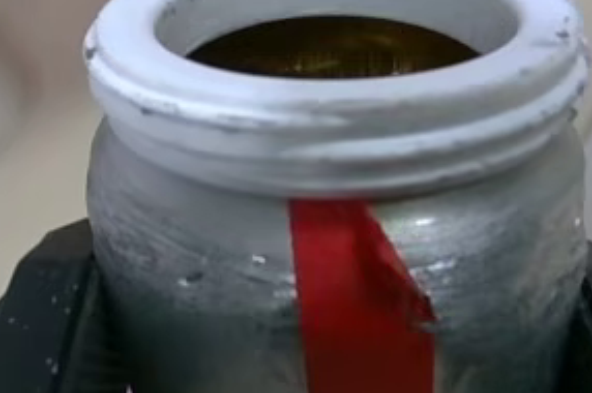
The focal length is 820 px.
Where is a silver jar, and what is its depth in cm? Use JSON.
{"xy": [462, 154], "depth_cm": 5.9}
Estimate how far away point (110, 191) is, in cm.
6.9
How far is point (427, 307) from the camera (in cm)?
6.1
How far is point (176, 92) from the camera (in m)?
0.060
